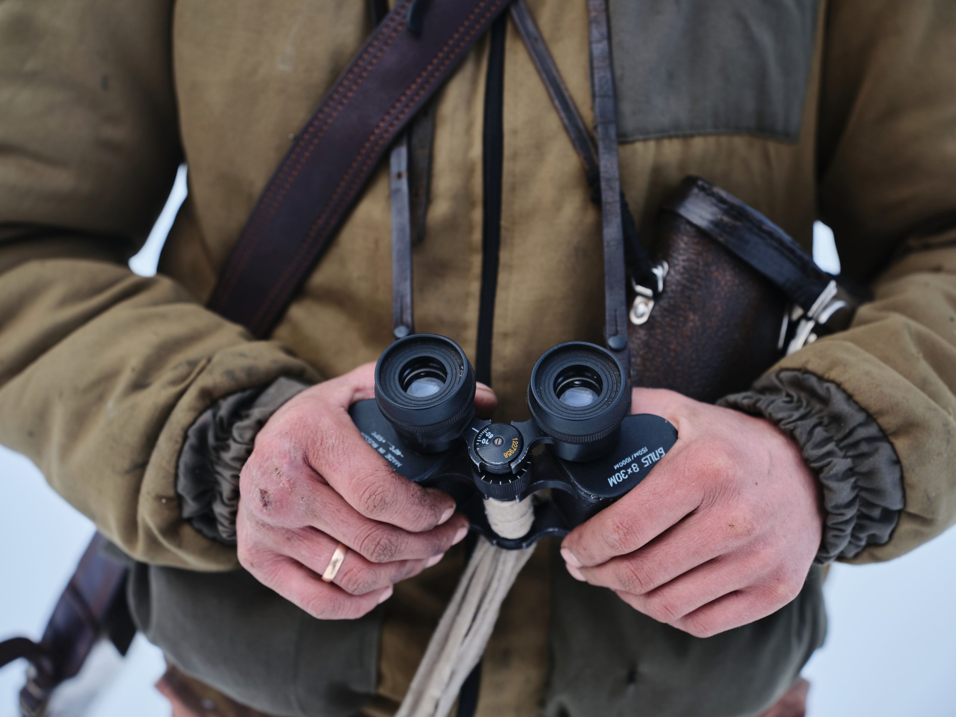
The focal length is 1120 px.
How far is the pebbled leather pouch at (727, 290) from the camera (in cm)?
54.0
